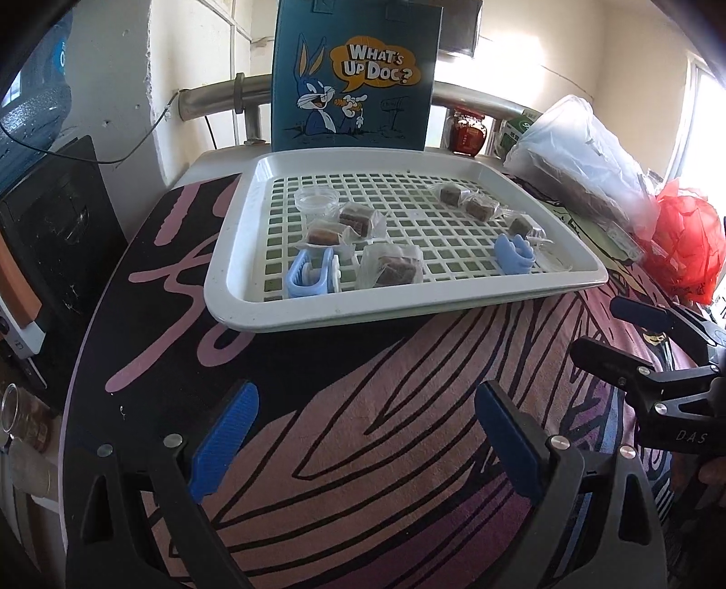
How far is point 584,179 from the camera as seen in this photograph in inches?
13.27

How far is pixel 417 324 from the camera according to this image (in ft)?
0.562

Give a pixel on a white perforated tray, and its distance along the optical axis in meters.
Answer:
(363, 313), 0.126 meters

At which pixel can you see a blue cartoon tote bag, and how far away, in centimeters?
(354, 76), 32.4 centimeters

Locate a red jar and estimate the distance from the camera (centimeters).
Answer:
[466,132], 44.9 centimeters

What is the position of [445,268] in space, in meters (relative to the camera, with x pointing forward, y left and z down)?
(0.193, -0.058, -0.026)

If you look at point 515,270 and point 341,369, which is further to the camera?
point 515,270

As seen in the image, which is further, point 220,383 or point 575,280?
point 575,280

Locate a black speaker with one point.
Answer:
(59, 227)

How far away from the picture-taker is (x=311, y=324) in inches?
4.82

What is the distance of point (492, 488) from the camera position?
104 mm

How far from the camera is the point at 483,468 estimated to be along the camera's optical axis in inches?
4.38

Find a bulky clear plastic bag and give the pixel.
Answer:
(585, 153)

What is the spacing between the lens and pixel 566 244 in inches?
8.83

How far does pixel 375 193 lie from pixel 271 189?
109 mm

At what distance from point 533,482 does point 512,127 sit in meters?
0.622

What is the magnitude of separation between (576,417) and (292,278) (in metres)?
0.193

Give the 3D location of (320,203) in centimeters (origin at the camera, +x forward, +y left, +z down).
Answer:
(22.8, 3.8, -8.6)

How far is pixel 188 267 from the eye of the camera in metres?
0.186

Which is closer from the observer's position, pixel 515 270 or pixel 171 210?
pixel 515 270

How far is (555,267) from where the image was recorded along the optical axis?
0.693ft

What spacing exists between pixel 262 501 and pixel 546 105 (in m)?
2.427

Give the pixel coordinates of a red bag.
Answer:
[685,236]
